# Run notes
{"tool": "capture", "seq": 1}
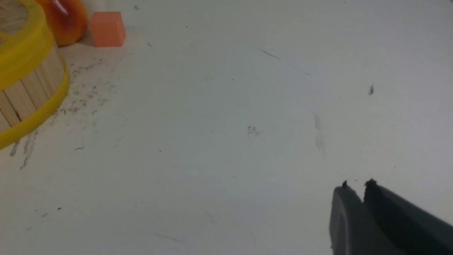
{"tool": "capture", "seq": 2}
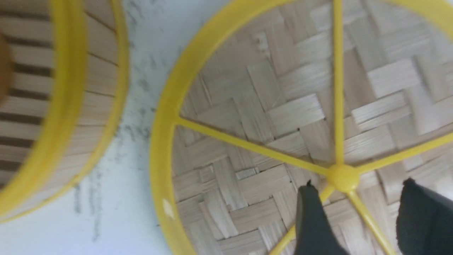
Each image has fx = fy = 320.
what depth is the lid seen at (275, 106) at 191 mm
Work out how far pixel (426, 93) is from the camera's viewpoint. 183 mm
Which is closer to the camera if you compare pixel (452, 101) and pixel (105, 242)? Pixel (452, 101)
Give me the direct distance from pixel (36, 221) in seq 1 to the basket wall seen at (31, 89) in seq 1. 130 mm
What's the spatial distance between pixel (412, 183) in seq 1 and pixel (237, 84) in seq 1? 199 mm
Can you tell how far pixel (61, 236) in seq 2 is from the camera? 215 mm
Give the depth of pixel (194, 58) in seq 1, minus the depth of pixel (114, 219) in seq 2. 200 mm
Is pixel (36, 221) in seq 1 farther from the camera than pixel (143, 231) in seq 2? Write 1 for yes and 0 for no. 1
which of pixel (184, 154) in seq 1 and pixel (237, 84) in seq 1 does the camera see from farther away Pixel (237, 84) in seq 1
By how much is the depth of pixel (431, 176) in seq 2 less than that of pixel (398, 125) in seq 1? 137 mm
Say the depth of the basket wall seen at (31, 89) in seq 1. 307 mm
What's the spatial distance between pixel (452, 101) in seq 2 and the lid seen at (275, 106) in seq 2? 99 mm
